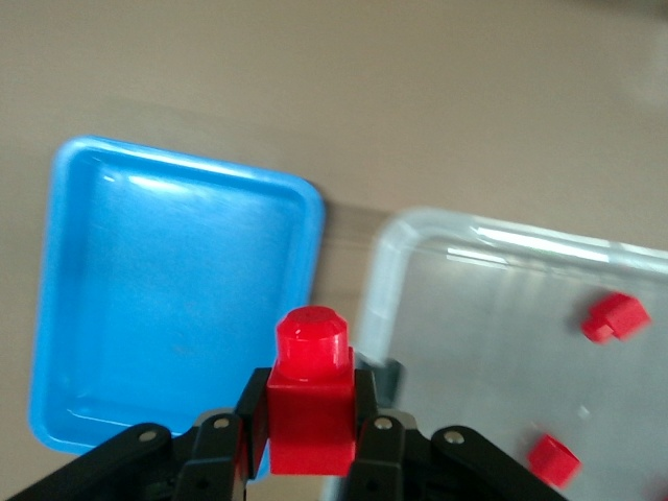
Going by the picture alone, is the blue tray located at <180, 256> up or down from the small bright red plastic block located at <311, 380>? One word.
Up.
If the gripper picked up the small bright red plastic block located at <311, 380>, would it bring it closer to the camera or farther from the camera to place it at the blue tray located at <180, 256>?
Farther.
Horizontally in the photo, is the path from the small bright red plastic block located at <311, 380> to the blue tray located at <180, 256> to the right or to the left?
Left.
Does the small bright red plastic block located at <311, 380> have a width above 1.8 cm? Yes or no?
Yes.
